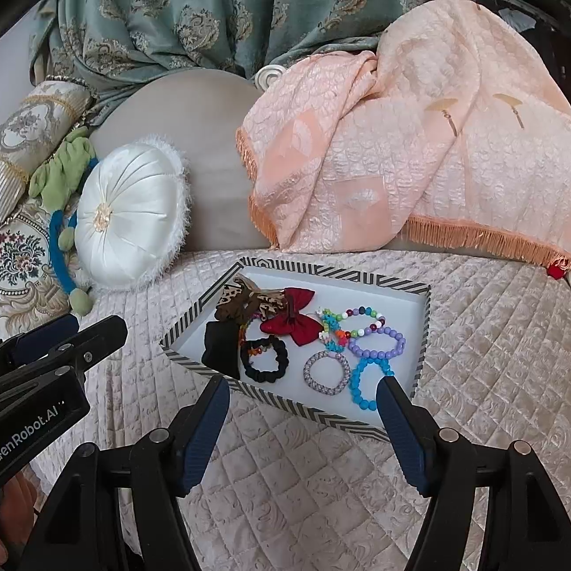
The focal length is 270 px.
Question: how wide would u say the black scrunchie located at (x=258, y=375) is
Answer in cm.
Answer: It's about 5.8 centimeters across.

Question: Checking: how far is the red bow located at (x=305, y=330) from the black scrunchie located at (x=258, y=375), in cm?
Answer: Close to 8.8 centimeters.

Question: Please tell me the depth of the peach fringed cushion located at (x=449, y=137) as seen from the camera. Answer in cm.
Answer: Roughly 33.9 centimeters from the viewpoint.

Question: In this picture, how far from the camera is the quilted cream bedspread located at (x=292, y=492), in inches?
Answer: 8.4 inches from the camera.

